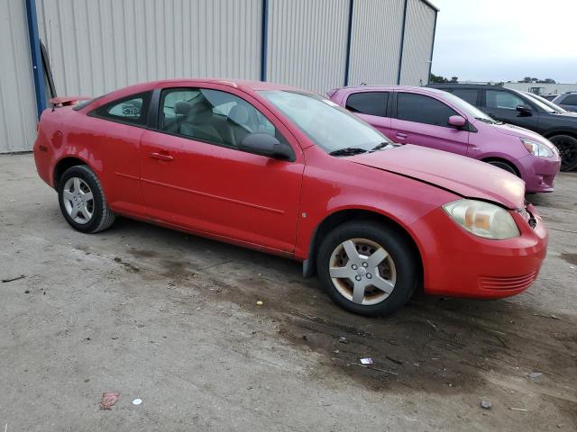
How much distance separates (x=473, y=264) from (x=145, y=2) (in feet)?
29.3

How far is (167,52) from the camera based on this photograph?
10.1 metres

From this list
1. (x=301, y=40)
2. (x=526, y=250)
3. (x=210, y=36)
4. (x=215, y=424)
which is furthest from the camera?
(x=301, y=40)

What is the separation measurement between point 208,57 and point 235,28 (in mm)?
1161

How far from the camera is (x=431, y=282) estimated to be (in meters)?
3.10

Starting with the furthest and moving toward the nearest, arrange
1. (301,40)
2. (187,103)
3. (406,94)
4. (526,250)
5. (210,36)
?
(301,40)
(210,36)
(406,94)
(187,103)
(526,250)

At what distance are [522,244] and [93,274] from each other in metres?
3.17

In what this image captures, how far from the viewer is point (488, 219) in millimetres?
3025

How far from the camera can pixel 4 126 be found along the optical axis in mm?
7984

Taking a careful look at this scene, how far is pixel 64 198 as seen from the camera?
4.68m

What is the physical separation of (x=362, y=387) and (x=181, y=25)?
9699 millimetres

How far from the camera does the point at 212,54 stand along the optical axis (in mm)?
11273

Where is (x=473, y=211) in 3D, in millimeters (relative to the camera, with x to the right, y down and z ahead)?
(1185, -26, 3023)

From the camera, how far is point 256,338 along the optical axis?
3002mm

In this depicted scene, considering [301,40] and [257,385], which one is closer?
[257,385]

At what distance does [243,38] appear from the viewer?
12.0m

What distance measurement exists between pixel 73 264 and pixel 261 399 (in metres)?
2.31

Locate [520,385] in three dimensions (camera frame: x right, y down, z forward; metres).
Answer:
(1.32, 0.97, 2.70)

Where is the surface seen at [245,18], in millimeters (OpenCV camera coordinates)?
(-1084, -5010, 11969)

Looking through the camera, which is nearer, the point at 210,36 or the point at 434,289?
the point at 434,289

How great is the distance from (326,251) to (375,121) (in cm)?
460

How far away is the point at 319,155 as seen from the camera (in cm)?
346
